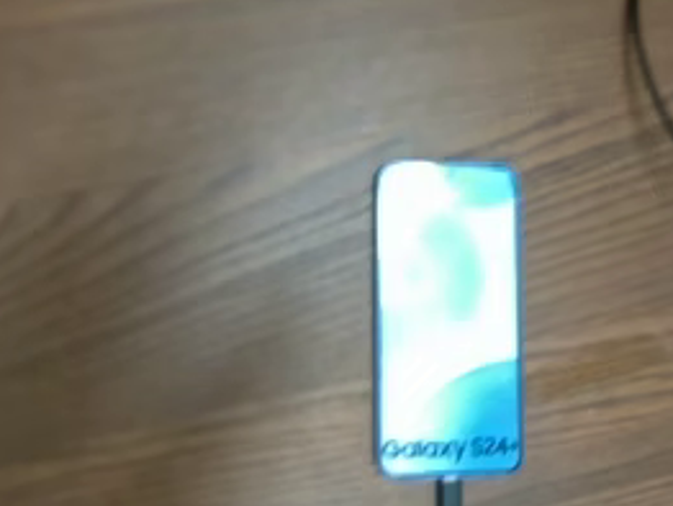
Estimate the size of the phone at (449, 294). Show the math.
Physical span ~ 15.9 cm
Edges: (449, 163), (449, 476)
Span in the image = 476 - 163 = 313 px
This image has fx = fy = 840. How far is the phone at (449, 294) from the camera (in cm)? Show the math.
Distance from the camera = focal length * physical span / span in the image = 840 * 15.9 / 313 = 42.7 cm
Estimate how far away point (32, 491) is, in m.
0.39
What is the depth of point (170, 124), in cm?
43.0
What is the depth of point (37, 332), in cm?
40.4
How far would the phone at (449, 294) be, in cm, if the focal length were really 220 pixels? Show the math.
Distance from the camera = focal length * physical span / span in the image = 220 * 15.9 / 313 = 11.2 cm
